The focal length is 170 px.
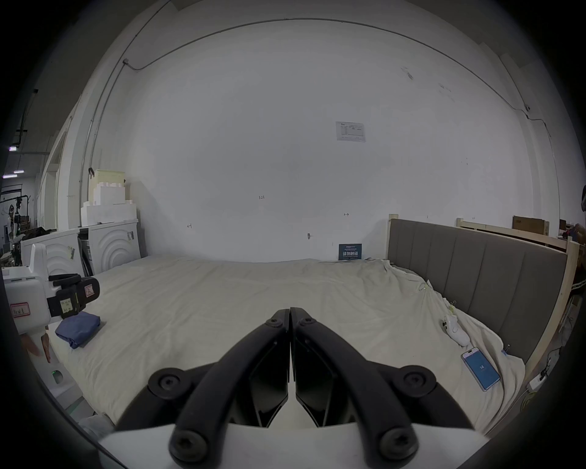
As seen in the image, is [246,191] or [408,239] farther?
[246,191]

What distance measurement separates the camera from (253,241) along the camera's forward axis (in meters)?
1.25

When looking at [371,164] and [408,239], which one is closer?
[408,239]

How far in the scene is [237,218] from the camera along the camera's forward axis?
4.067 feet

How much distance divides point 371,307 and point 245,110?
1.52 metres

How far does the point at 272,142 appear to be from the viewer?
45.21 inches

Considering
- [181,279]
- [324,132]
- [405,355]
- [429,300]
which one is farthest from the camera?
[324,132]

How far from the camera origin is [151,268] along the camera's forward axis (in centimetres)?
89.7

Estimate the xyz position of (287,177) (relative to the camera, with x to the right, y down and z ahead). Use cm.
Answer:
(-4.2, -40.7, 118.1)

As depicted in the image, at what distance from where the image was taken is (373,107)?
3.426 ft

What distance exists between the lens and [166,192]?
1246mm

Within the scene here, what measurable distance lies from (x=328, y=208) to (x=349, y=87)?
41.02 inches

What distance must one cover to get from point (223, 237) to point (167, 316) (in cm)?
84.7

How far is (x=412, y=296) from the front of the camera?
0.57m

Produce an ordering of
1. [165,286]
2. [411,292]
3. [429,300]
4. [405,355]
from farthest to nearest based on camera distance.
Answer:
1. [165,286]
2. [411,292]
3. [429,300]
4. [405,355]

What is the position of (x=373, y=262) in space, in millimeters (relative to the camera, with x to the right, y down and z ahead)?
(534, 180, 1066)

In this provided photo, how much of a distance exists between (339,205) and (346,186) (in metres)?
0.15

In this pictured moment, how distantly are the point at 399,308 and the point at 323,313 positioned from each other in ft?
0.92

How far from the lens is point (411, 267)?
0.77m

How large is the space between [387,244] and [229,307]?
1133mm

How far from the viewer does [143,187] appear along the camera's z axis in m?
1.25

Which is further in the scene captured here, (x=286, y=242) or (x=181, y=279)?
(x=286, y=242)

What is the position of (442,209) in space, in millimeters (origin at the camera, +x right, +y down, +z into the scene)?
(1285, -222, 1128)
